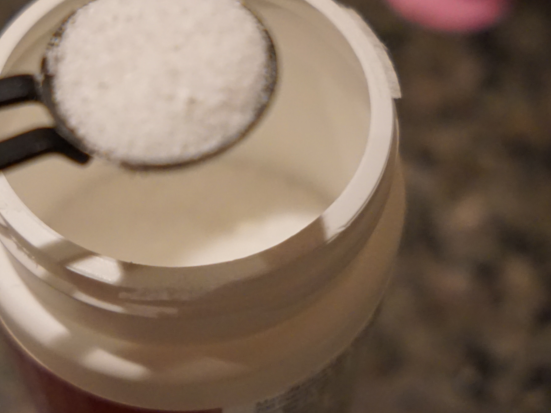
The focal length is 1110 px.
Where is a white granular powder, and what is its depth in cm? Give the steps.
Pixel: (160, 73)
Edges: (53, 87), (272, 60)
Apparent size = √((272 − 53)² + (87 − 60)²) = 221 px
Actual size ≈ 3.3 cm
Depth = focal length × actual size / apparent size = 1110 × 3.3 / 221 = 16.6 cm
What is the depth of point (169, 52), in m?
0.17
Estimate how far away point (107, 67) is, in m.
0.16
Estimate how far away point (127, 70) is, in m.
0.16
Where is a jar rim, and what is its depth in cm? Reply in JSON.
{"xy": [110, 271], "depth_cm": 15.3}
